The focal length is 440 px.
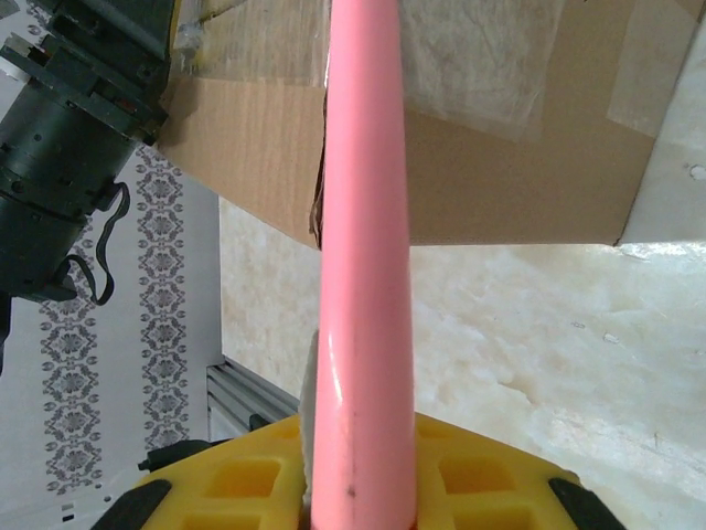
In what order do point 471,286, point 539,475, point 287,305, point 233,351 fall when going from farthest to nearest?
point 233,351 → point 287,305 → point 471,286 → point 539,475

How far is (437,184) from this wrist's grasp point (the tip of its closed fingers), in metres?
0.072

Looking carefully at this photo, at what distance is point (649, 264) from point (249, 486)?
19.9cm

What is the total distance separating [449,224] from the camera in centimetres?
13.5

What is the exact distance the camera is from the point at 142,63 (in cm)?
19.2

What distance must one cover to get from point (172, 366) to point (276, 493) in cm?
73.8

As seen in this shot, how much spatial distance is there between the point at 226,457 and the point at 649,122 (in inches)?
8.11

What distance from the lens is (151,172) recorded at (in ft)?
2.292

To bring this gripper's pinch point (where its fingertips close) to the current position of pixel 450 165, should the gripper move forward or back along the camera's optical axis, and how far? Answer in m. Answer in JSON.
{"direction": "forward", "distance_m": 0.032}

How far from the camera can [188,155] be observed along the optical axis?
19.5 centimetres

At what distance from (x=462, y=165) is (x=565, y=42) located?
61 millimetres

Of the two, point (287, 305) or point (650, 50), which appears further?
point (287, 305)

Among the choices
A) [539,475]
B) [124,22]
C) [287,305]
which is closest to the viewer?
[539,475]

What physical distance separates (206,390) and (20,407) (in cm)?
26.4

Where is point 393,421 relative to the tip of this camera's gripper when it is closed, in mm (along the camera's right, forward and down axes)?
(4, -39, -16)

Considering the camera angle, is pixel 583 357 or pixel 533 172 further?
pixel 583 357

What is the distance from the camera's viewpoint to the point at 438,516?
58 millimetres

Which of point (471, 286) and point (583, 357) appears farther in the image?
point (471, 286)

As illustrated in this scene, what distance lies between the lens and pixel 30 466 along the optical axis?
0.619 meters

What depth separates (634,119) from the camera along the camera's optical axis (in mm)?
177

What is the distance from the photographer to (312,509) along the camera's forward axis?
57 mm

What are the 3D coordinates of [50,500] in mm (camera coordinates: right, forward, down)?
(-447, 634, 341)

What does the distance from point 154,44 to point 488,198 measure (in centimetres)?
15.6

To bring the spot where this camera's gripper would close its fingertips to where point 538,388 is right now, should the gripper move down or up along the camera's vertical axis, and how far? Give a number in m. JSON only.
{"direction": "down", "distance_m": 0.030}

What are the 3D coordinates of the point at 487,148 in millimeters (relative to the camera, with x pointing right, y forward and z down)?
(41, 133, -37)

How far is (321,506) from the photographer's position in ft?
0.189

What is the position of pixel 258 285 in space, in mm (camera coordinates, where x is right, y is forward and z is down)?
(-122, 559, 20)
